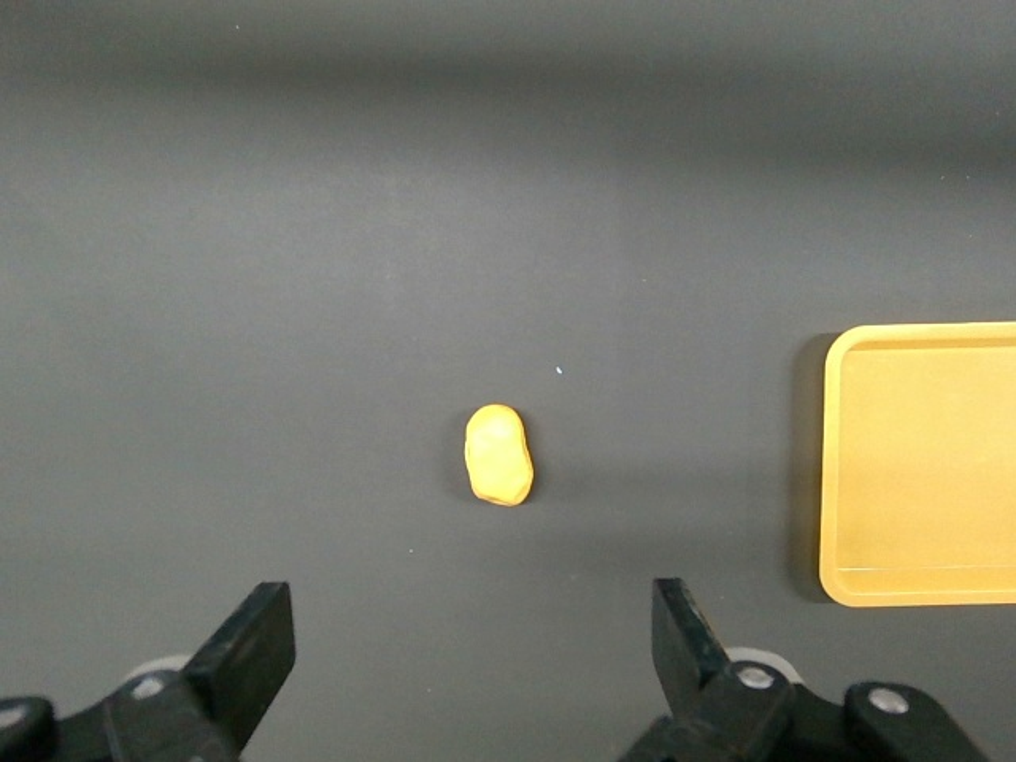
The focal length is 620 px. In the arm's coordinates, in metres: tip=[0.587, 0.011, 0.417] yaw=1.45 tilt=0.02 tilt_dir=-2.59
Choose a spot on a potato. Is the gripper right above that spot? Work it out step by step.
Potato: at (499, 454)
Spot straight below the gripper: (508, 426)
Offset right in the picture ≈ -0.009 m
Offset up in the picture ≈ -0.024 m
Picture right, in the arm's axes = (cos(yaw), sin(yaw)) = (cos(1.45), sin(1.45)) = (0.121, 0.993)
Picture up, in the arm's axes = (-sin(yaw), cos(yaw)) = (-0.993, 0.121)
Move = offset right × picture right + offset up × picture up = -0.009 × (0.121, 0.993) + (-0.024) × (-0.993, 0.121) = (0.023, -0.012) m
Goal = tip + move = (0.587, 0.011) + (0.023, -0.012) = (0.610, -0.001) m
Length of the move = √(0.023² + (-0.012)²) = 0.026 m
Lined up (within 0.02 m)? 0.026 ≥ 0.02, so no
